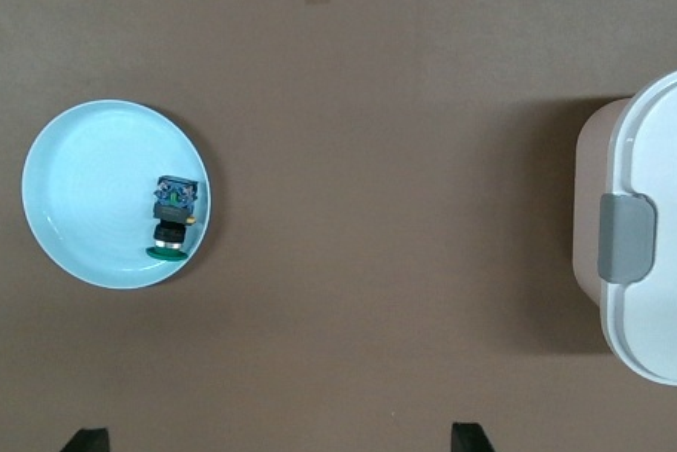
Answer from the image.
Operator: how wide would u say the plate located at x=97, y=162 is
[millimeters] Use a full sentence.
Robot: The estimated width of the plate located at x=97, y=162 is 183 millimeters.
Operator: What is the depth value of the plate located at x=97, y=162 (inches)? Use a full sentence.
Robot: In camera coordinates, the plate located at x=97, y=162 has a depth of 22.1 inches.
